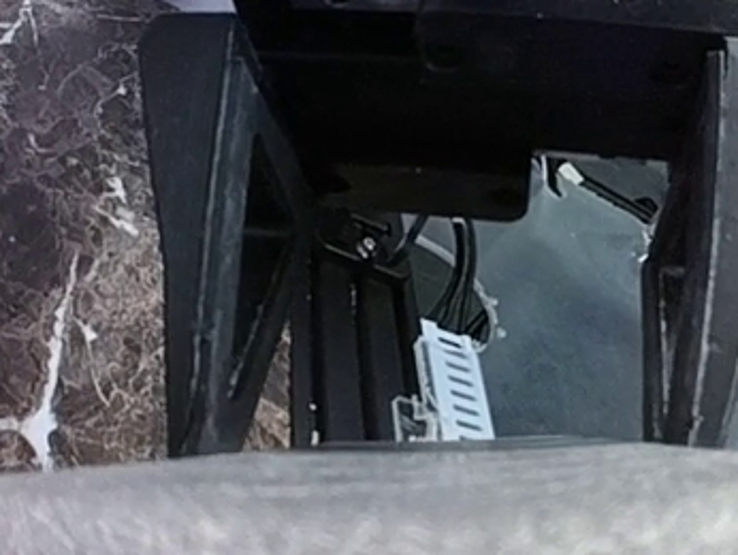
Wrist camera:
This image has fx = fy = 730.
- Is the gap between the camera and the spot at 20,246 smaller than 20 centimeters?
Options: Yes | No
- No
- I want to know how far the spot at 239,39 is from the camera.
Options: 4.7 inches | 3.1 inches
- 4.7 inches
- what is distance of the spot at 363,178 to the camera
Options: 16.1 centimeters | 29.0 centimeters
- 16.1 centimeters
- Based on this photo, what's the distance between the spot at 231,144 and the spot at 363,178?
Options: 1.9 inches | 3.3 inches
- 1.9 inches
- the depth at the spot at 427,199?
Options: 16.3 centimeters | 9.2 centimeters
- 16.3 centimeters
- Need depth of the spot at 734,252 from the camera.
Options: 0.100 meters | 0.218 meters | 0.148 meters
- 0.100 meters
